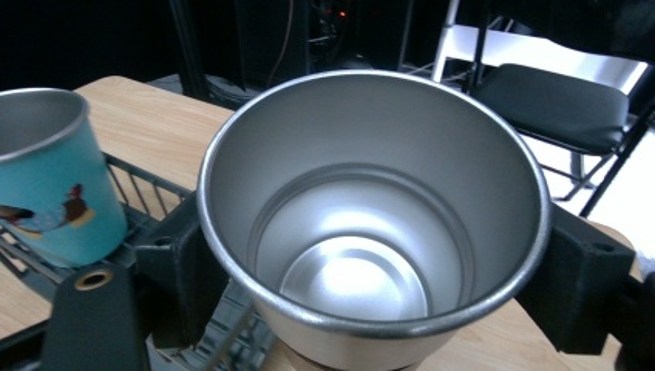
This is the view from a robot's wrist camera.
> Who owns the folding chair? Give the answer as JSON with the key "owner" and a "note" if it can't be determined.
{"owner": null, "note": "The photo doesn't show who owns the chair."}
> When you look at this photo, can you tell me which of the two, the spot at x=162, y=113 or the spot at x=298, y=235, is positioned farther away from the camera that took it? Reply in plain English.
The spot at x=162, y=113 is farther.
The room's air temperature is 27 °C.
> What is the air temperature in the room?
27 °C
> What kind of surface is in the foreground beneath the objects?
It is a light wood-look tabletop.
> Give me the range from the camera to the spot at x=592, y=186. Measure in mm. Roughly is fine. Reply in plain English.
I'd estimate 1171mm.
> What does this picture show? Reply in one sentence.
A gripper holds an empty metal cup above a wooden table, with a teal cup in a dark rack to the left and a folding chair in the background.
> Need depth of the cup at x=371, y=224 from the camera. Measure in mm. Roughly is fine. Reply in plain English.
That's 133mm.
